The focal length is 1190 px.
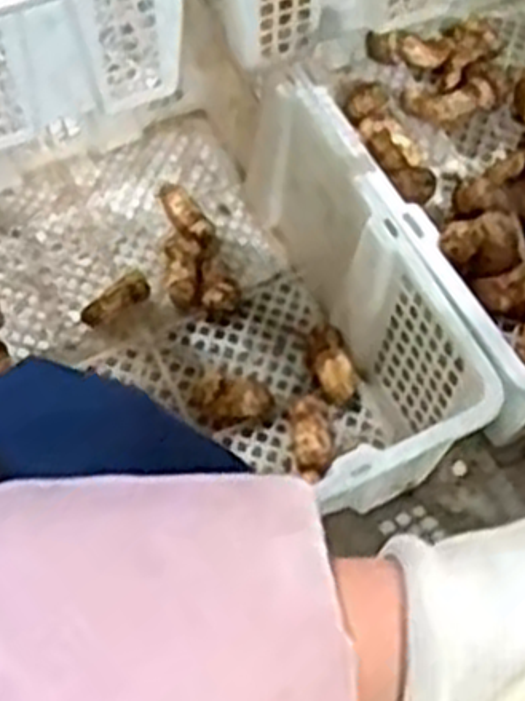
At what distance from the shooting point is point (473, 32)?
1.100m

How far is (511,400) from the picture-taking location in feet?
2.677

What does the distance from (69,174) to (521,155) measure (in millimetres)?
412

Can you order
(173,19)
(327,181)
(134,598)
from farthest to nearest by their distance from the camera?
(327,181) → (173,19) → (134,598)

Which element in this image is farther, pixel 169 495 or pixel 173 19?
pixel 173 19

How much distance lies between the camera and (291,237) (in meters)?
1.023

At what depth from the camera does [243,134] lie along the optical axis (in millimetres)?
1050

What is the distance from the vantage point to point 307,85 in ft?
3.025

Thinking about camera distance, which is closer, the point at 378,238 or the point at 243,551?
the point at 243,551

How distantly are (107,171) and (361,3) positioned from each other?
0.304 m

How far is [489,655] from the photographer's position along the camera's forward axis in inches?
12.07

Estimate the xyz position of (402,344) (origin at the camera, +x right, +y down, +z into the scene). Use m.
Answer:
(0.108, -0.006, 0.914)

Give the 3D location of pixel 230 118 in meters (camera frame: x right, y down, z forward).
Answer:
(-0.030, -0.214, 1.079)

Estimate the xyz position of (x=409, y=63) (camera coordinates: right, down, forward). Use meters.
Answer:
(0.143, -0.279, 1.130)

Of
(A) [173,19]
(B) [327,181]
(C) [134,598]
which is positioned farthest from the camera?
(B) [327,181]

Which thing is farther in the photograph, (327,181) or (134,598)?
(327,181)

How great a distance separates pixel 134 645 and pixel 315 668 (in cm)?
4.3

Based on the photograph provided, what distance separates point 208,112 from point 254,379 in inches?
11.10

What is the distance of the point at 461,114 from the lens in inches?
43.08

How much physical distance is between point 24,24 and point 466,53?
488 millimetres

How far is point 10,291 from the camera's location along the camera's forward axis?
40.16 inches

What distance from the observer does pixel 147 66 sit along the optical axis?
849 mm

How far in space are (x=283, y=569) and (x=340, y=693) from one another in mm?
31
